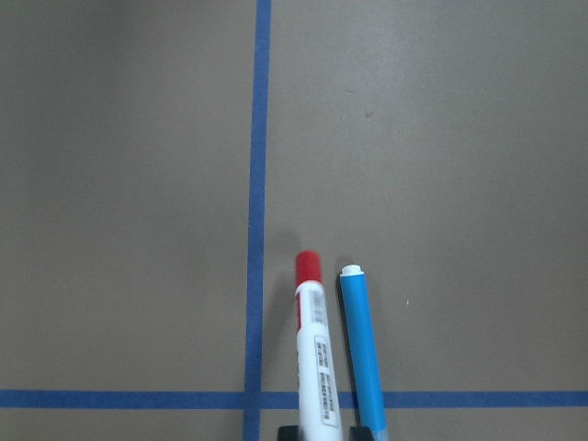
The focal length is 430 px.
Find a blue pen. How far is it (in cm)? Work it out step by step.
Position in the image: (354, 287)
Opposite edges: (351, 355), (375, 351)
Apparent span = sqrt((375 - 351)^2 + (355 - 351)^2) = 24 px
Physical span: about 1.4 cm
Distance from the camera = focal length * physical span / apparent span = 430 * 1.4 / 24 = 25.1 cm
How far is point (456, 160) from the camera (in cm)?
29.5
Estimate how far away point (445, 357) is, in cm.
27.4
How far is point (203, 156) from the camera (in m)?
0.276
